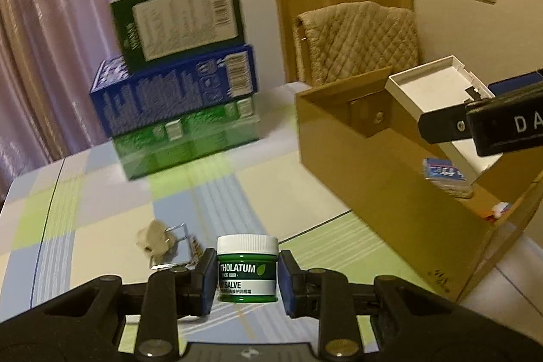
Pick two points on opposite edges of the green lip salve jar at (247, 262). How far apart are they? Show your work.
Physical span ≈ 3.1 cm
Edges: (247, 234), (247, 302)
Span in the image = 302 - 234 = 68 px
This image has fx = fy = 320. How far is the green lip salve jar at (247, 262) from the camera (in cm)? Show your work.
Distance = focal length × physical span / span in the image = 320 × 3.1 / 68 = 14.6 cm
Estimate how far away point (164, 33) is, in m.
0.442
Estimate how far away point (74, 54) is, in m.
1.216
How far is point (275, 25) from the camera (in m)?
0.745
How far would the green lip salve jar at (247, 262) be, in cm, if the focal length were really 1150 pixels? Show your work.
Distance = focal length × physical span / span in the image = 1150 × 3.1 / 68 = 52.4 cm
